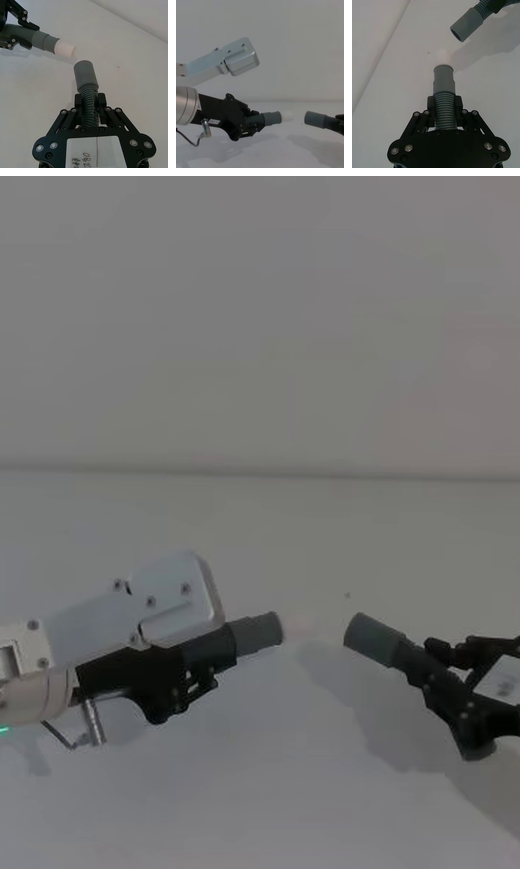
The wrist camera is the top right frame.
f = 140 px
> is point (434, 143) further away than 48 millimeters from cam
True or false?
True
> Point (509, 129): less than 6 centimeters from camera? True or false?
False
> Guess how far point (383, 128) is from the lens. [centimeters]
20.2 centimeters
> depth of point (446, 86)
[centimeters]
14.5 centimeters
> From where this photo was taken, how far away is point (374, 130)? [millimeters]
206 millimeters
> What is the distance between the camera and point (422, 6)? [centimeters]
36.5 centimeters
